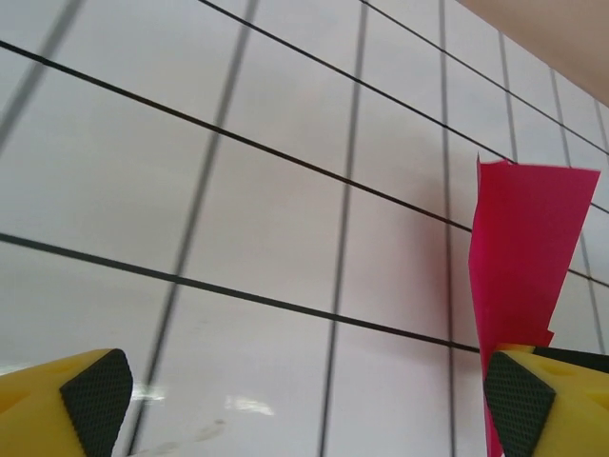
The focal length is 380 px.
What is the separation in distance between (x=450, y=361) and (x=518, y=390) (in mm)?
209

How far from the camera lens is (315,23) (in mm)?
316

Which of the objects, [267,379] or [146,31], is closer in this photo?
[267,379]

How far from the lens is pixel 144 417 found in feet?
0.576

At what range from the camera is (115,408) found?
0.286 ft

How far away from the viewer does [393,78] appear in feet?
1.117

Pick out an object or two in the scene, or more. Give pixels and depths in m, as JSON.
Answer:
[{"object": "paper plane", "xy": [523, 257], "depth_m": 0.215}]

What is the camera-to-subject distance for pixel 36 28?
20.9cm

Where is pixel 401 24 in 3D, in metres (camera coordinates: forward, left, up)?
(0.375, -0.099, 0.207)

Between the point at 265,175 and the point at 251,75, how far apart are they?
78 millimetres

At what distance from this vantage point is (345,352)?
23.4cm

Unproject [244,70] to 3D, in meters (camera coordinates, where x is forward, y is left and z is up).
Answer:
(0.266, 0.042, 0.113)

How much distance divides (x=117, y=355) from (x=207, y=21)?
9.94 inches

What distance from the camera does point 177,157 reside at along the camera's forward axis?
22.4 cm

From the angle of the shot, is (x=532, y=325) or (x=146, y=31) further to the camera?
(x=146, y=31)

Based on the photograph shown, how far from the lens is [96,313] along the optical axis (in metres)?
0.180

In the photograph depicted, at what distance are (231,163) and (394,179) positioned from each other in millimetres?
134
